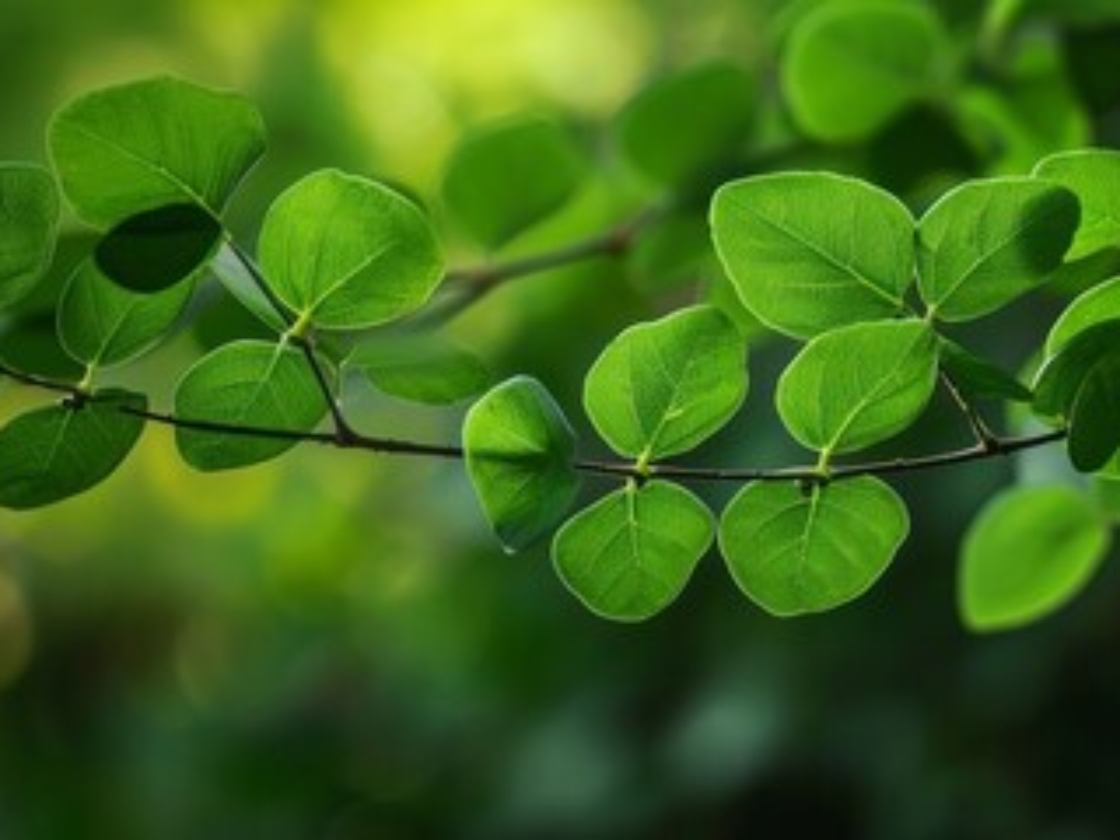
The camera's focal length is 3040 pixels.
Guess the length of the pair of leaves at (876,253). In inches, please.
Answer:
2
